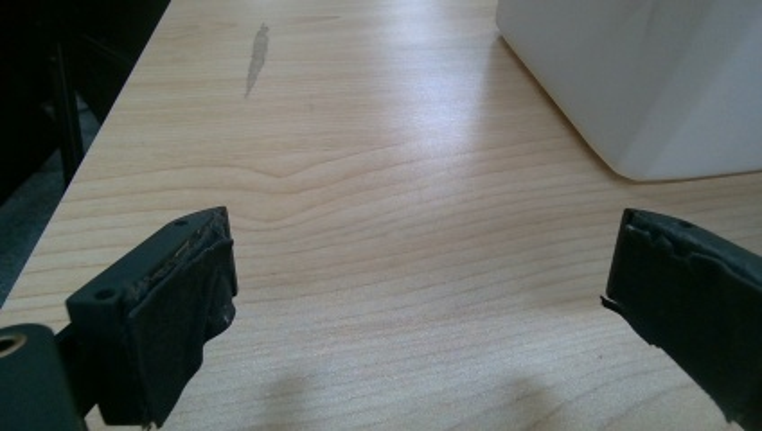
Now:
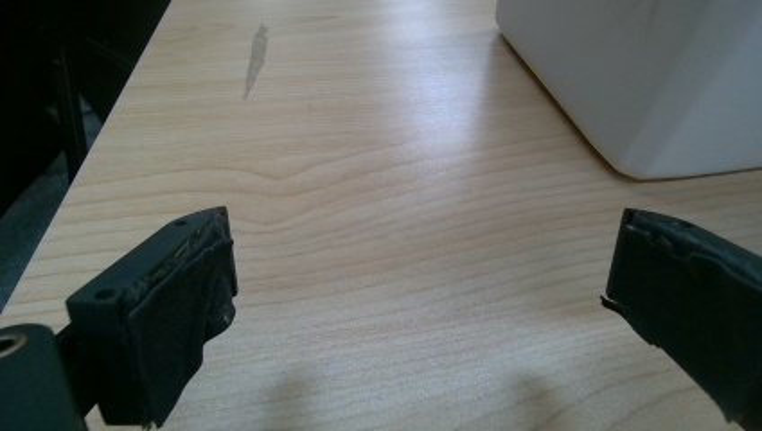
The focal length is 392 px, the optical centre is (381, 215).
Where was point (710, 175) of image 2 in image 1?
[706, 177]
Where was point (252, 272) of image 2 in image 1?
[254, 268]
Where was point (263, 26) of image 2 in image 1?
[264, 25]
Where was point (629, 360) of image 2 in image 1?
[627, 358]
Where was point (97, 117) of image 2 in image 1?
[94, 115]
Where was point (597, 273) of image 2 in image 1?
[596, 273]
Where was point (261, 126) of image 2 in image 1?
[262, 124]
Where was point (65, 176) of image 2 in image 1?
[60, 174]
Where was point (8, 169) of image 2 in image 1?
[2, 166]
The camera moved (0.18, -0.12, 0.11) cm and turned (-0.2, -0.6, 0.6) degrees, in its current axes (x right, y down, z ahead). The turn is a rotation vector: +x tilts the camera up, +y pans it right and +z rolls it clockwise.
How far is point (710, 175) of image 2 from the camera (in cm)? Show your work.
Same point in image 1: (706, 177)
Lens distortion: small
Corrected for the turn = (706, 177) rotated by (0.2, 0.6, -0.6) degrees = (713, 172)
Parallax in x = 713 - 710 = 3 px, too small to triangulate
Estimated depth: about 16.9 cm
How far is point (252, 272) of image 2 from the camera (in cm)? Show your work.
Same point in image 1: (254, 268)
Lens distortion: small
Corrected for the turn = (254, 268) rotated by (0.2, 0.6, -0.6) degrees = (259, 268)
Parallax in x = 259 - 252 = 7 px, too small to triangulate
Estimated depth: about 13.7 cm
